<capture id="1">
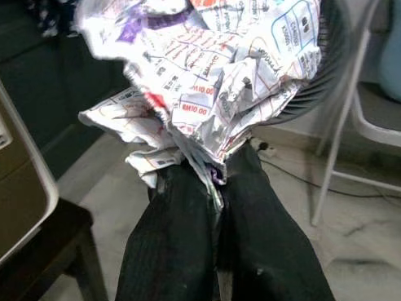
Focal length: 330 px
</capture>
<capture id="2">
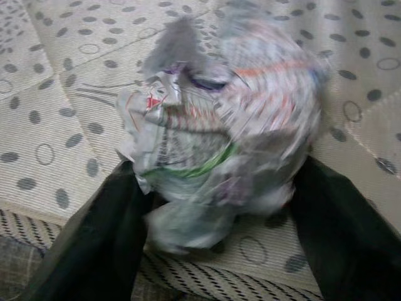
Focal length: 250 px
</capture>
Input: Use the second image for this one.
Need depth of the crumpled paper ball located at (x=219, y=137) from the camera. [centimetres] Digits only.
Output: 7.7
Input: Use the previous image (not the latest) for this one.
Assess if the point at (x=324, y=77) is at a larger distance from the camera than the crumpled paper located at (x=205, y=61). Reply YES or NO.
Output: YES
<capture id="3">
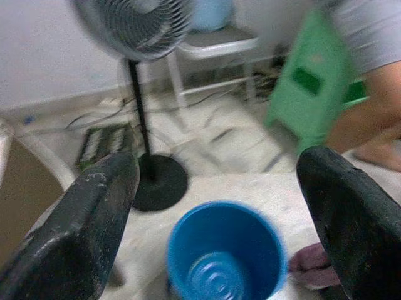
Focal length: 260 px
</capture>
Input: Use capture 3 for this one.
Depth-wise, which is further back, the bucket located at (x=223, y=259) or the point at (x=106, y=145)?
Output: point at (x=106, y=145)
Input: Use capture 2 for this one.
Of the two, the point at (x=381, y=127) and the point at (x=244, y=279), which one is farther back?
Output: point at (x=381, y=127)
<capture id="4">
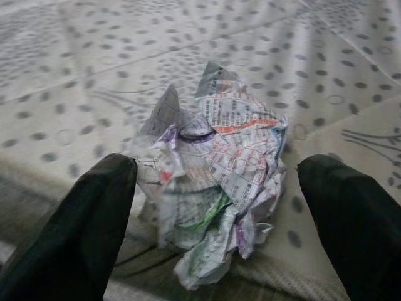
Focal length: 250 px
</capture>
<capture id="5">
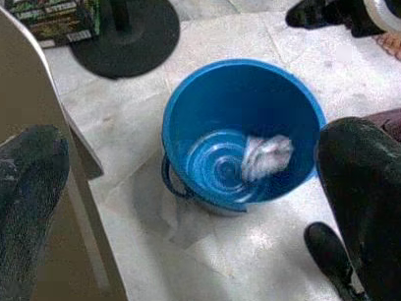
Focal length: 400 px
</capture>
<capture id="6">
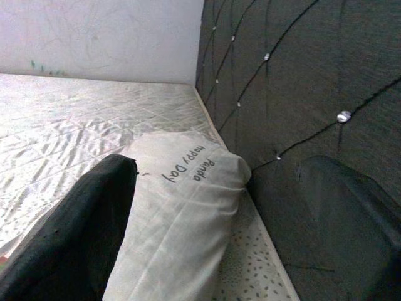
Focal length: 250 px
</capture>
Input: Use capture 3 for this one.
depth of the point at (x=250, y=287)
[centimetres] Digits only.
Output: 71.9
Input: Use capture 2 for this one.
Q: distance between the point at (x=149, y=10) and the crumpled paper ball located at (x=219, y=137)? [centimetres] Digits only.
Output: 11.2
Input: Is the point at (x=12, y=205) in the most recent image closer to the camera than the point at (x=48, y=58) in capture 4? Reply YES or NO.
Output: NO
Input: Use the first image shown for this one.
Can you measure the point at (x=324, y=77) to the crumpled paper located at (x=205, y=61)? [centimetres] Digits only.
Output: 47.9
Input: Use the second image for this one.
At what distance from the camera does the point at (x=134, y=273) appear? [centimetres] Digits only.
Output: 7.8
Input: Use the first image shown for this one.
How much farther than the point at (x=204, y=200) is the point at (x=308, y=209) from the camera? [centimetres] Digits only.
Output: 106.1
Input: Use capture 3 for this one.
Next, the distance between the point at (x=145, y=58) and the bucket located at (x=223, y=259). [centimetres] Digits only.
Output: 62.1
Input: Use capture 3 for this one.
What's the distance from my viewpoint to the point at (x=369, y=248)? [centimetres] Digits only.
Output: 6.2
